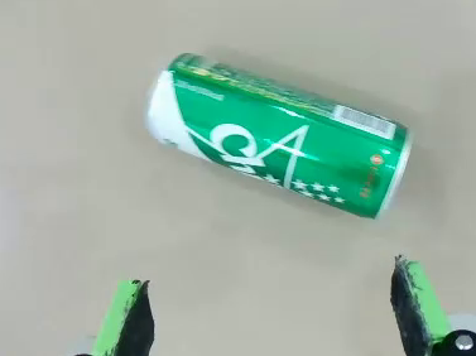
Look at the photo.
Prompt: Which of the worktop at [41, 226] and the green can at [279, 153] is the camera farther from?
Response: the worktop

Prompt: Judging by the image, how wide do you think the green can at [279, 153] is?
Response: approx. 47 millimeters

